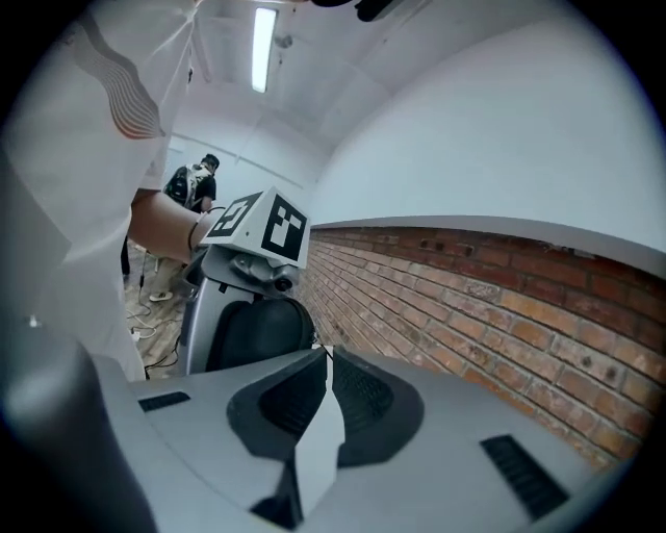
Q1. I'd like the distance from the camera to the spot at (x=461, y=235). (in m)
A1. 0.471m

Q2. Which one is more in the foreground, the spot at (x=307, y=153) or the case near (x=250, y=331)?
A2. the case near (x=250, y=331)

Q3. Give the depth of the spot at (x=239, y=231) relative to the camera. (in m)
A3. 0.102m

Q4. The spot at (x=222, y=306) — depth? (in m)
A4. 0.110m

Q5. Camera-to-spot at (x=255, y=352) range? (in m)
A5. 0.091m

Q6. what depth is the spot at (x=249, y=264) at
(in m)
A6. 0.128m

